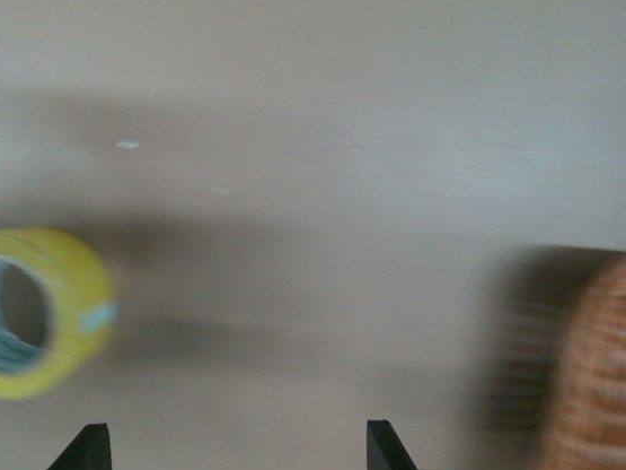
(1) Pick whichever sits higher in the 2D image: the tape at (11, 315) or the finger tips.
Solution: The tape at (11, 315).
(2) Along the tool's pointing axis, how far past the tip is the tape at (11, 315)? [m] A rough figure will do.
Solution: 0.14m.
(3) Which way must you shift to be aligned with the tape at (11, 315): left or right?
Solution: Left.
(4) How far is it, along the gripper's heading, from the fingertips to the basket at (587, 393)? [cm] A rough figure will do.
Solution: 5cm.
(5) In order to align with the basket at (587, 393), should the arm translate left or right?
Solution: Right.
